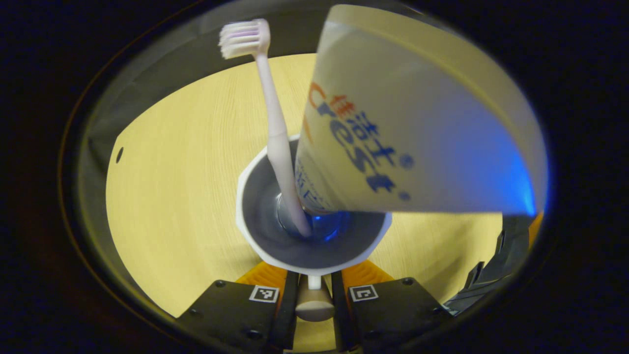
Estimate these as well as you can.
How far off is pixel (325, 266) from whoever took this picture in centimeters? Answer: 7.3
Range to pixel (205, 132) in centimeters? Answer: 14.1
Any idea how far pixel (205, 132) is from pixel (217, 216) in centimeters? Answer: 10.9
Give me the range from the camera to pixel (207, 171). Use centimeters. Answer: 14.3
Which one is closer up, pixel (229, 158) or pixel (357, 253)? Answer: pixel (357, 253)
